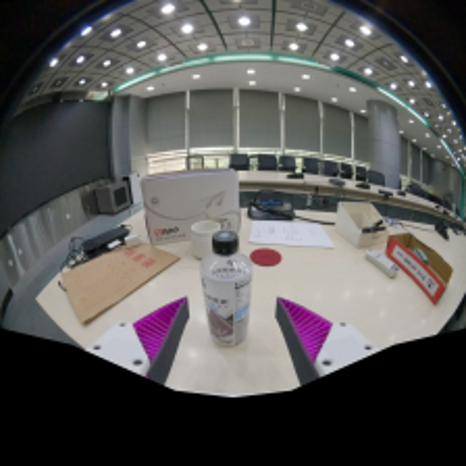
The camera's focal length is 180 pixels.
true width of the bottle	5.3 cm.
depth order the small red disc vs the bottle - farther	The small red disc.
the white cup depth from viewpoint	47.6 cm.
